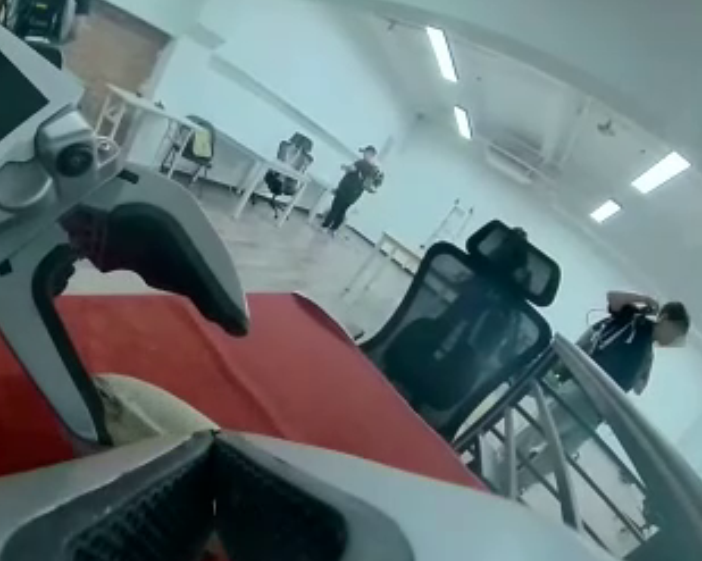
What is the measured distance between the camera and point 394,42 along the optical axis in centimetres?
515.4

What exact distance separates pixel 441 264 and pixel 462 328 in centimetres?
24.8

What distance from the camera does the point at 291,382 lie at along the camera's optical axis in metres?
0.443

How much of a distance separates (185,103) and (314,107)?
2.338 metres

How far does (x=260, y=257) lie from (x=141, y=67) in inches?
99.89

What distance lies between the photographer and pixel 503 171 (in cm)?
699.1

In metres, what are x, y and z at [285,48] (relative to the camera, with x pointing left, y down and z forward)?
(0.673, -3.082, 3.996)

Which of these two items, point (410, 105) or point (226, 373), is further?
point (410, 105)

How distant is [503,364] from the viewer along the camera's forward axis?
1324mm

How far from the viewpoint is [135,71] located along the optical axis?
110.26 inches

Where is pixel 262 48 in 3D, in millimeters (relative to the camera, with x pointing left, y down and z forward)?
(918, -2933, 3718)

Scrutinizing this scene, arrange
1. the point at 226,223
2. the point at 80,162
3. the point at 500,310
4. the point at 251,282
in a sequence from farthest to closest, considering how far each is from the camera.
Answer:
the point at 226,223 > the point at 251,282 > the point at 500,310 > the point at 80,162

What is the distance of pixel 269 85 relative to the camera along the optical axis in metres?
4.176

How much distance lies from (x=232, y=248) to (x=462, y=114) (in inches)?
199.90

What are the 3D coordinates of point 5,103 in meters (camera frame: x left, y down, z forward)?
(0.144, -0.082, 0.087)

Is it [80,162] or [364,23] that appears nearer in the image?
[80,162]

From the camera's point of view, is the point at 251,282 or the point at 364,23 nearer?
the point at 251,282

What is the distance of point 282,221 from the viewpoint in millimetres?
5123

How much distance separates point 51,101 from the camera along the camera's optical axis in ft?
0.336

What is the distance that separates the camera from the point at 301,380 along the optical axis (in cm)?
46.0

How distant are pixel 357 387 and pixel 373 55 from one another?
20.791 feet

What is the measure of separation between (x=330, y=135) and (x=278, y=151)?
1.250 meters

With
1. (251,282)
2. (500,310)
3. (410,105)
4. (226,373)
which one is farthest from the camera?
(410,105)
